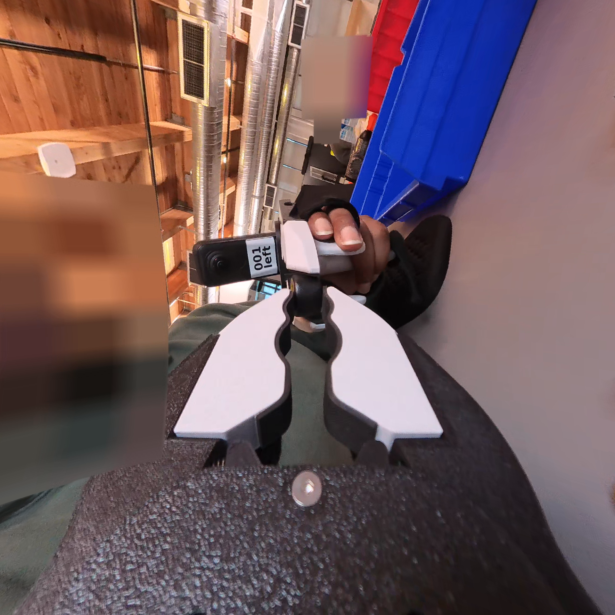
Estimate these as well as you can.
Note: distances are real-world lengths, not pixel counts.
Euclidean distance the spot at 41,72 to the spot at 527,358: 362 cm
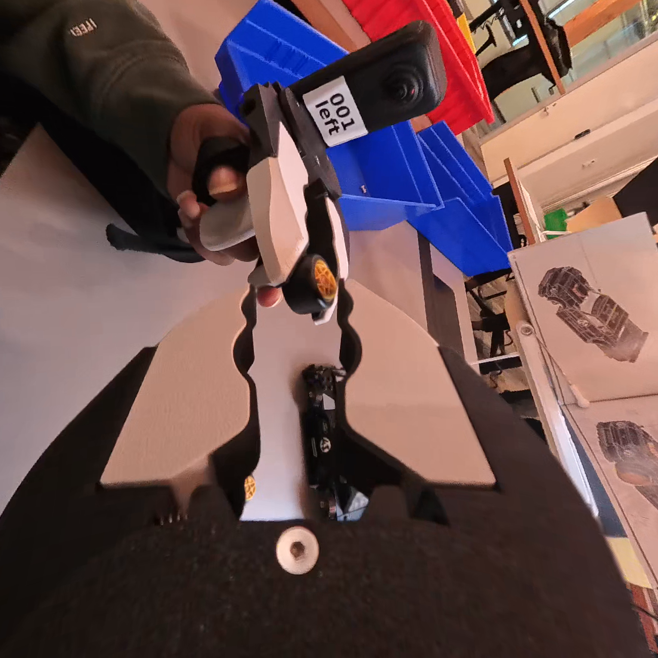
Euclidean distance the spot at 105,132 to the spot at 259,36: 24 cm
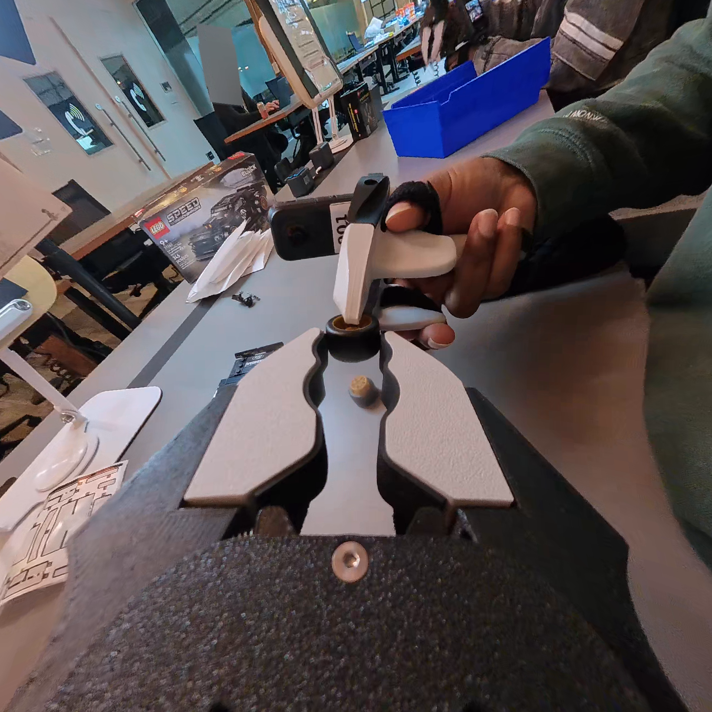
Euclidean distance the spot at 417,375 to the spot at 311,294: 36 cm
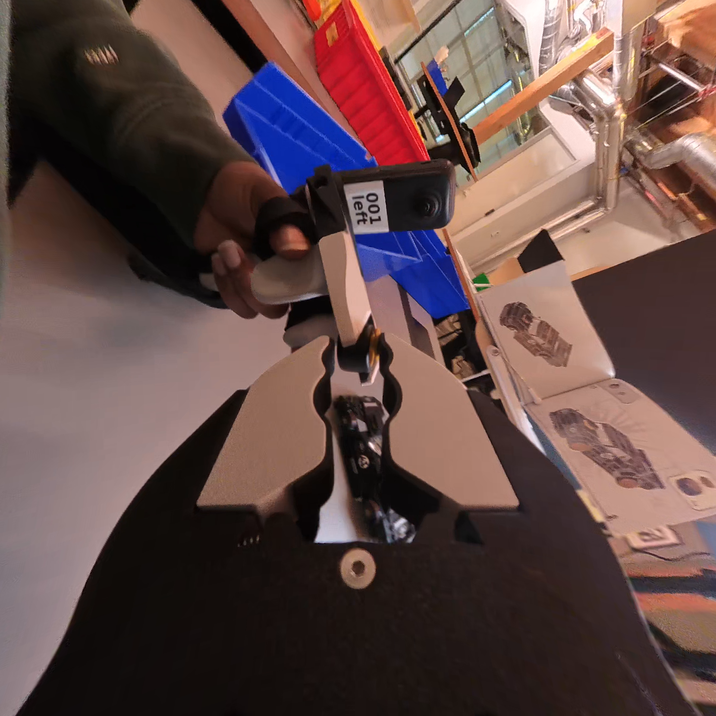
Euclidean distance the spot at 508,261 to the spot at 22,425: 247 cm
